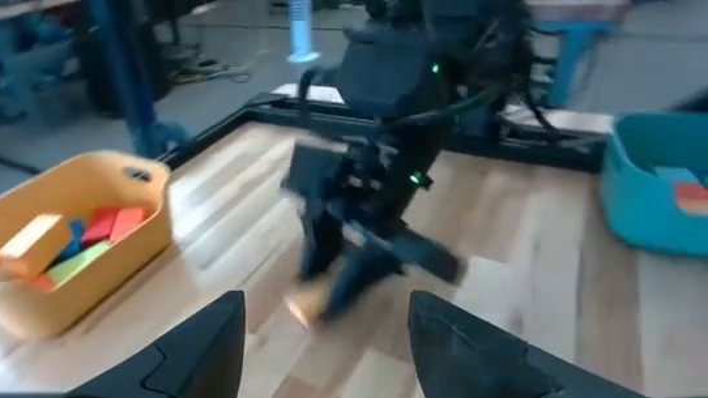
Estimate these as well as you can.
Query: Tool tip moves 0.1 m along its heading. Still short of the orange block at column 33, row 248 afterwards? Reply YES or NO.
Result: YES
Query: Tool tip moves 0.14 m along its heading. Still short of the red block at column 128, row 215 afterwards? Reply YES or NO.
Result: YES
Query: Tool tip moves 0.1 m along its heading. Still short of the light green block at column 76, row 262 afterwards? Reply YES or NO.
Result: YES
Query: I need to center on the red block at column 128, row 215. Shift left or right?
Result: Looks like left.
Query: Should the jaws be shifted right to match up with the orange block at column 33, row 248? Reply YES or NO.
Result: NO
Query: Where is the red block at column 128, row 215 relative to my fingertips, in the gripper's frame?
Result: Using the gripper's own axes, the move from the fingertips to the red block at column 128, row 215 is 7.4 in left, 3.0 in down and 13.3 in forward.
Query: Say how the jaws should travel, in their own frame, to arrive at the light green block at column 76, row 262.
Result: Go 8.5 in left, 4.1 in down and 10.7 in forward.
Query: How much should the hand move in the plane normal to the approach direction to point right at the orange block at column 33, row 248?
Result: The in-plane displacement from the gripper axis to the orange block at column 33, row 248 amounts to 9.7 in left and 3.3 in down.
